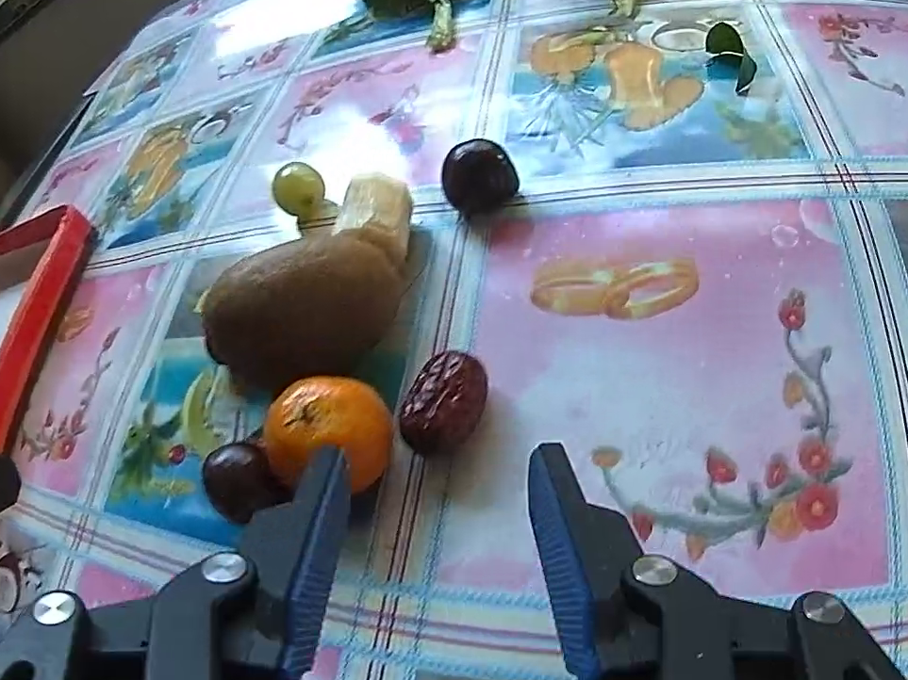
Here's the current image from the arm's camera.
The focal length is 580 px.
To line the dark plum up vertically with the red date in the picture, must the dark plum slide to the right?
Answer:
Yes
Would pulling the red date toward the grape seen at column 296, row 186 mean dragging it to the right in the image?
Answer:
No
